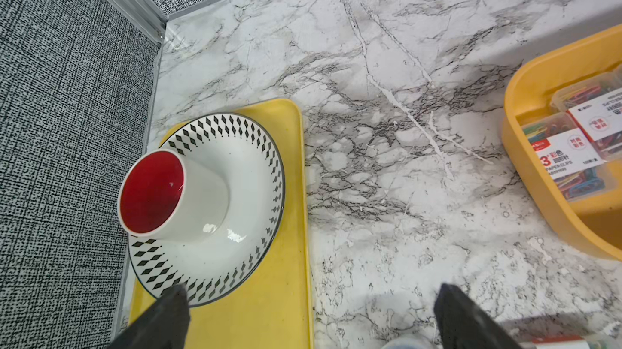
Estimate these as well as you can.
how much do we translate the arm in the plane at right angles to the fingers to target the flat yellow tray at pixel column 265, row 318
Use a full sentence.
The offset is 1.6 inches to the left and 7.7 inches down.
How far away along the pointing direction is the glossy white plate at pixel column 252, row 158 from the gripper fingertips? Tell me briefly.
9.2 inches.
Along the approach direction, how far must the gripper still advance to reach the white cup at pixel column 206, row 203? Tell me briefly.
Estimated 6.9 inches.
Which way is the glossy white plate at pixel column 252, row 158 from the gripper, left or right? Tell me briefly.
Should be left.
